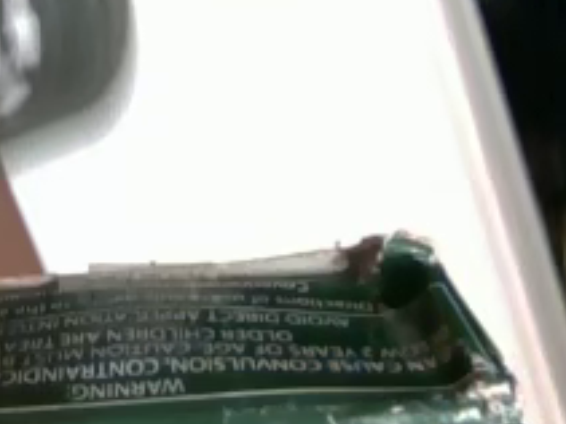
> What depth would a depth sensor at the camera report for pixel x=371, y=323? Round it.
8 cm
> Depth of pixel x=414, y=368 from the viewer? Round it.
7 cm
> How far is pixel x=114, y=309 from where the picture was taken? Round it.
8 cm
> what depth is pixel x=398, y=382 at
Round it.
7 cm
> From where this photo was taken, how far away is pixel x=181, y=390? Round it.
7 cm
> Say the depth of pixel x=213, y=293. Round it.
8 cm
